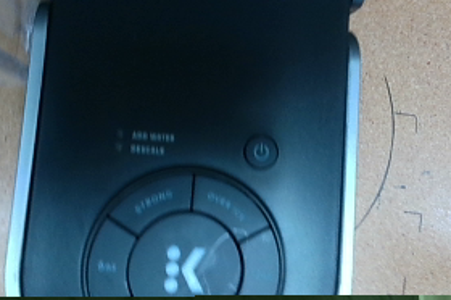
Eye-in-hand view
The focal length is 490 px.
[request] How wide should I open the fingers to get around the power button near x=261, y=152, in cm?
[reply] approximately 1.2cm
